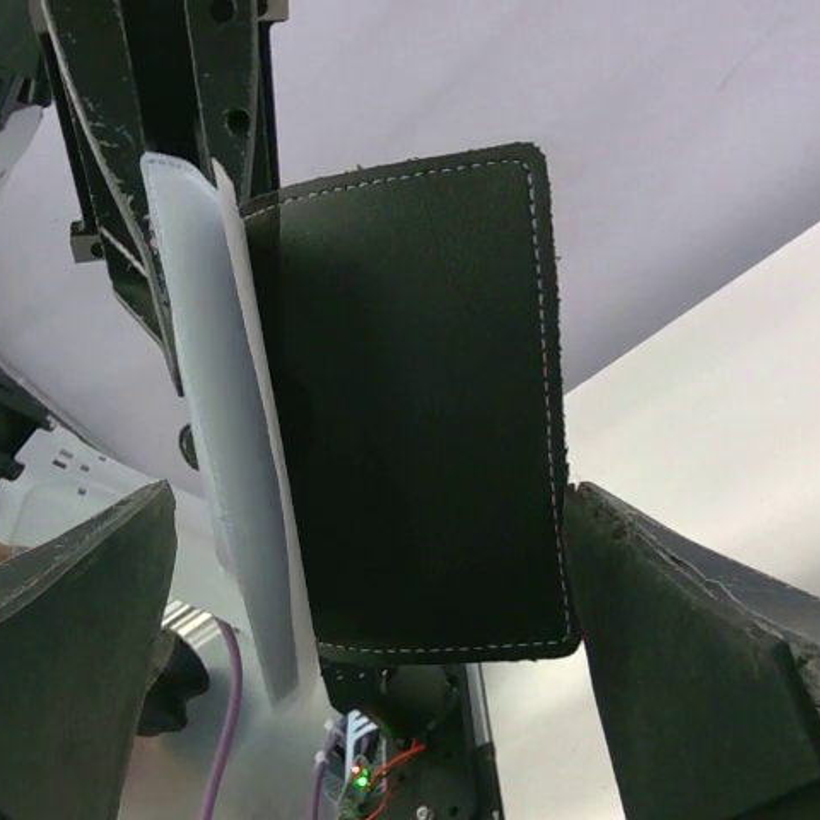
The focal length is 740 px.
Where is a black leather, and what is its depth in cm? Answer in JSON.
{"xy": [400, 248], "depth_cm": 12.4}
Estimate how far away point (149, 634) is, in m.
0.133
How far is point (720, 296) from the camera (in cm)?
65.2
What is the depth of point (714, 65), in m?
0.609
